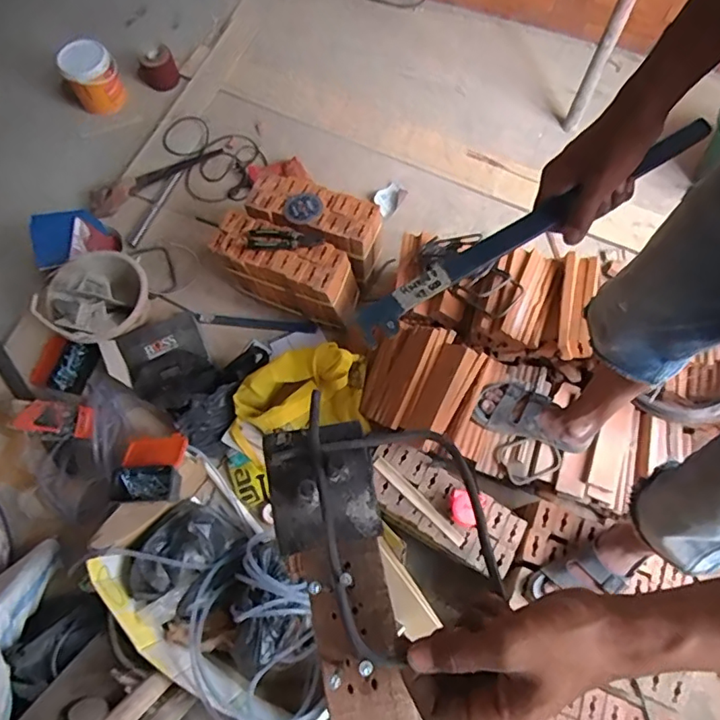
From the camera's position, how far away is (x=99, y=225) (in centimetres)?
153.4

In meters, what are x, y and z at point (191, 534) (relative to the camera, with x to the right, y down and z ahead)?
(-0.362, 0.376, 1.147)

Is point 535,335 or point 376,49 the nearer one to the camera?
point 535,335

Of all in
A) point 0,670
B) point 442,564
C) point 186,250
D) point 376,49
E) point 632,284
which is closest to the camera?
point 632,284

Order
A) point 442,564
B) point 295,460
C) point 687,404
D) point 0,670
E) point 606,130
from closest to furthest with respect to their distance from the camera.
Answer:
point 295,460, point 606,130, point 0,670, point 687,404, point 442,564

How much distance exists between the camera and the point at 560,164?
0.480 metres

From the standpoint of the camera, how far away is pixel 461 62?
1.849m

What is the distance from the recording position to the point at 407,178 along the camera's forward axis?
166.8 cm

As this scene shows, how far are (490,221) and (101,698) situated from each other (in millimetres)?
1526

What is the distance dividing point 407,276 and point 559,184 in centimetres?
78.3

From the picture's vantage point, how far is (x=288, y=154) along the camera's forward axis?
169.2 centimetres

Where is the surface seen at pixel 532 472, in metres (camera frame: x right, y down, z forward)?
(0.376, 0.245, 1.159)

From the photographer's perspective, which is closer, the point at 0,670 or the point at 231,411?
the point at 0,670

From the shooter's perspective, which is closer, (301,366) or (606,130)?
(606,130)

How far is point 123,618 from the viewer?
1042 millimetres

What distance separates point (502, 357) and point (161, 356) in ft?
2.831

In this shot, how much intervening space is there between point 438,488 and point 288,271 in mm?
624

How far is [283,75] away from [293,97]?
0.109m

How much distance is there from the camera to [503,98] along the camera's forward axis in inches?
70.37

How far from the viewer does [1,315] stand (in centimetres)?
170.4

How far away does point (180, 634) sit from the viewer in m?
1.075

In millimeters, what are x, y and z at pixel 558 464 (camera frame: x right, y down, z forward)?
(431, 227, 1157)

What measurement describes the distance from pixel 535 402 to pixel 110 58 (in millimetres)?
1644
